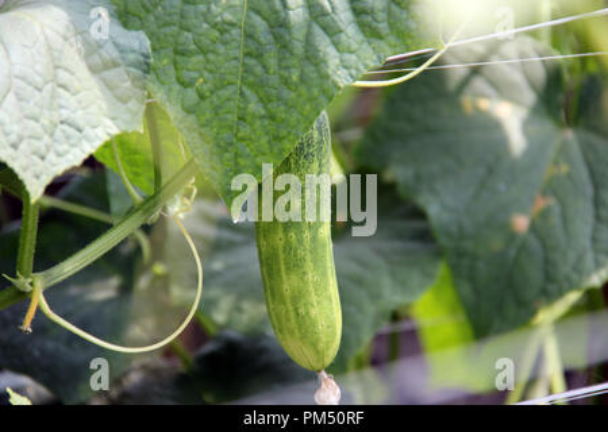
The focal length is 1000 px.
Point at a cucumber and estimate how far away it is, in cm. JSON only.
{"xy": [301, 266], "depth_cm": 48.9}
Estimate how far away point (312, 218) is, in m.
0.495
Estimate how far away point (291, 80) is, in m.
0.443
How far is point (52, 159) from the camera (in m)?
0.411
